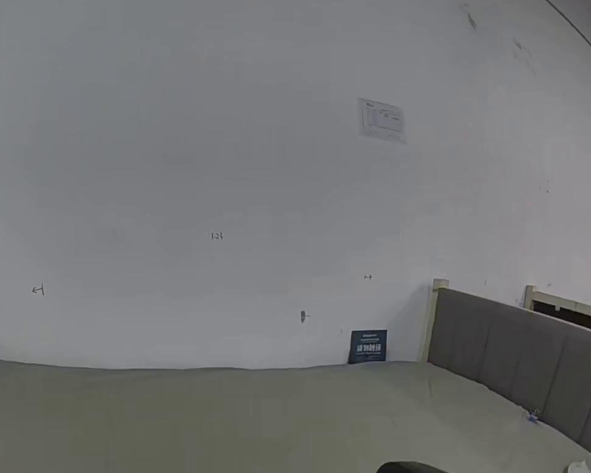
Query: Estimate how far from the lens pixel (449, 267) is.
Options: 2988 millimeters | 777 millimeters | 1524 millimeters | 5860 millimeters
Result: 1524 millimeters
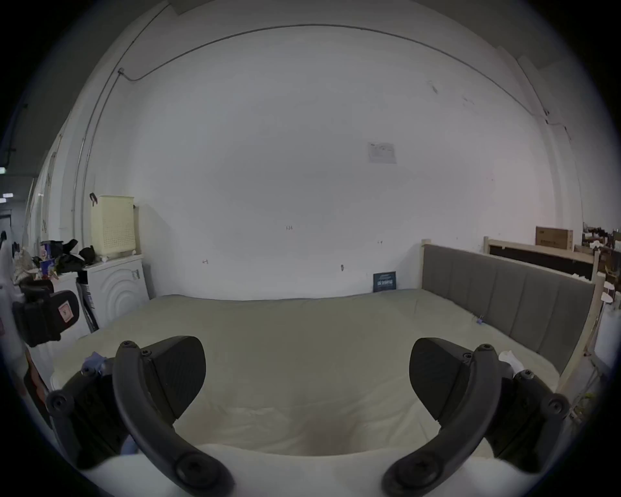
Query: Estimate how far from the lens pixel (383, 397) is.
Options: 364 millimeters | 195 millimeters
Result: 364 millimeters
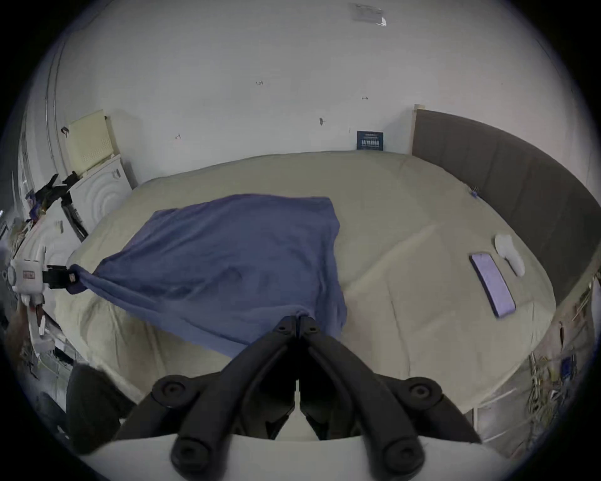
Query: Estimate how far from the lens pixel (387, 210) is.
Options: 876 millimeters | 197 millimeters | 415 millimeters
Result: 415 millimeters
